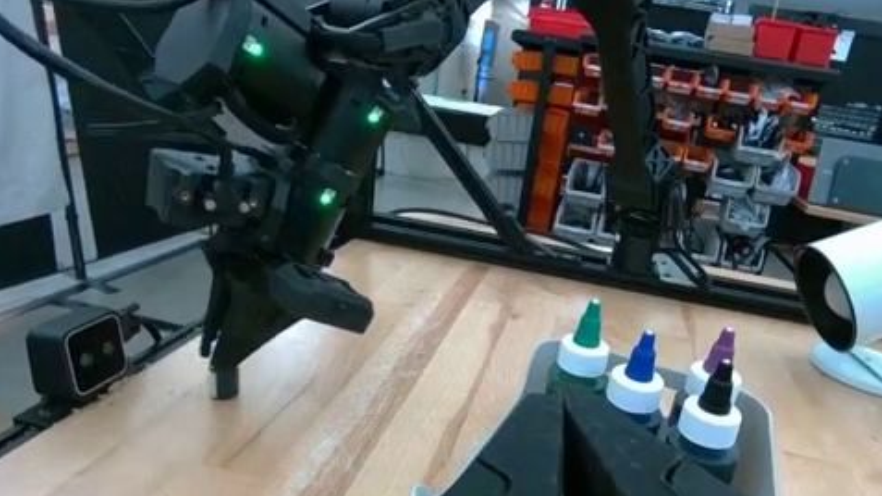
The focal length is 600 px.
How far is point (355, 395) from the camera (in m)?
0.434
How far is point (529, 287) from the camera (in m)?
0.694
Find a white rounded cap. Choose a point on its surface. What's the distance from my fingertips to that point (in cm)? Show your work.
Where the fingertips would meet: at (558, 406), depth ≈ 10.9 cm
White rounded cap: at (709, 430), depth ≈ 27.9 cm
Ahead = object depth − fingertip depth = 27.9 − 10.9 = 17.0 cm
Right of the fingertips ≈ 8.7 cm
Down from the fingertips ≈ 4.0 cm
Straight-line distance = √(ahead² + right² + down²) = √(17.0² + 8.7² + 4.0²) = 19.5 cm
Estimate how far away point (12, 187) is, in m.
2.120
